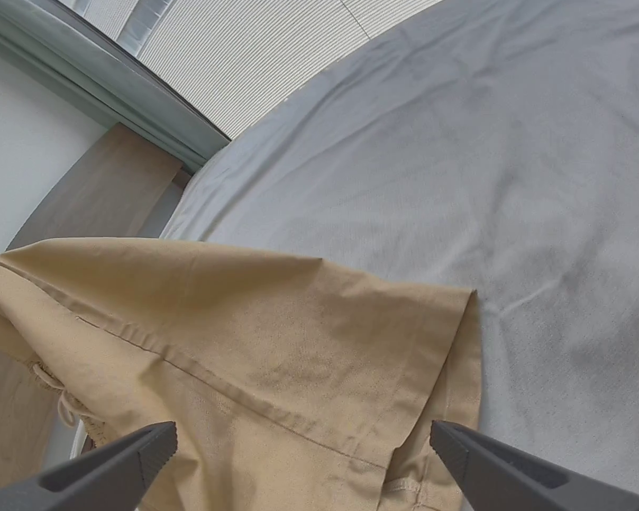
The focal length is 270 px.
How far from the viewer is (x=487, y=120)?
233 mm

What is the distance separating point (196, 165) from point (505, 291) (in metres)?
1.391

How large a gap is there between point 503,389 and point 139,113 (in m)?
1.446

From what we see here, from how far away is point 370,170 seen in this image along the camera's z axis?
1.011ft

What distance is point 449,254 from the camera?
18.4cm

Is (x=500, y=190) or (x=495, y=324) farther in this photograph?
(x=500, y=190)

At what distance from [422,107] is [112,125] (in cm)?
140.2

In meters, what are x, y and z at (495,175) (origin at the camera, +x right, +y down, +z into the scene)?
(0.138, -0.065, 0.193)

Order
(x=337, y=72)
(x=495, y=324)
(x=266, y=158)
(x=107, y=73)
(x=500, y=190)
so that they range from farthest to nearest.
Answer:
(x=107, y=73) > (x=337, y=72) > (x=266, y=158) > (x=500, y=190) > (x=495, y=324)

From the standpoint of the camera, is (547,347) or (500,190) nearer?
(547,347)

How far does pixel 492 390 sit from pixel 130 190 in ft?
4.336

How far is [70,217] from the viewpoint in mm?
792

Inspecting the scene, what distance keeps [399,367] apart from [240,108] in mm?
1280

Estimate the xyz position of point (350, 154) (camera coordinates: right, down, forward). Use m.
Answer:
(0.042, -0.136, 0.361)

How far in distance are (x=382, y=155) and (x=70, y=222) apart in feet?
3.604

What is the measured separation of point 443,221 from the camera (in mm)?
203

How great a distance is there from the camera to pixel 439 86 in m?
0.324

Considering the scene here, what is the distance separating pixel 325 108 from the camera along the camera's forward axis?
1.821 ft

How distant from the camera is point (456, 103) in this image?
0.280 metres

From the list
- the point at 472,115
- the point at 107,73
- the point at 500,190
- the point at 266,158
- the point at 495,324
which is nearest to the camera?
the point at 495,324

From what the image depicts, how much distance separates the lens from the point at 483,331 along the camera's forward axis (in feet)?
0.461

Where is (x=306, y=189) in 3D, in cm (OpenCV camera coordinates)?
(-1.8, -9.3, 38.4)

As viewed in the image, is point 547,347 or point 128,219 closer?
point 547,347
